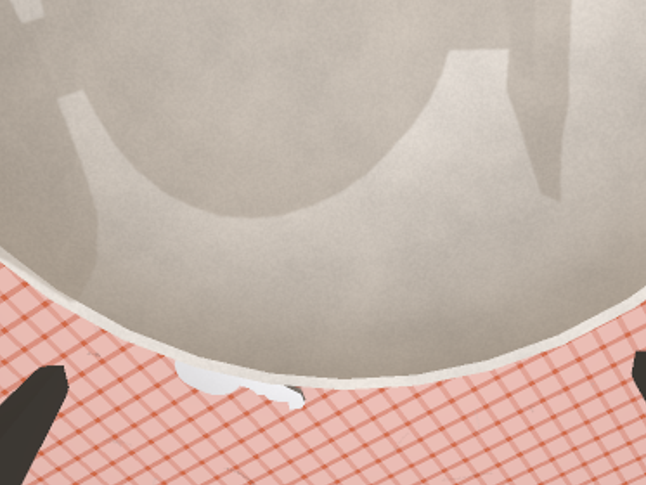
Find the distance between the bowl @ (345, 61) and the camera.
Around 16.2 cm.
Is the spot at pixel (253, 392) or is the spot at pixel (89, 300) the farther one from the camera?
The spot at pixel (253, 392).
What distance is the spot at pixel (71, 364) from the camera at?
Around 20.6 cm.
What depth does the camera see the spot at pixel (395, 319) at?
Around 15.9 cm.
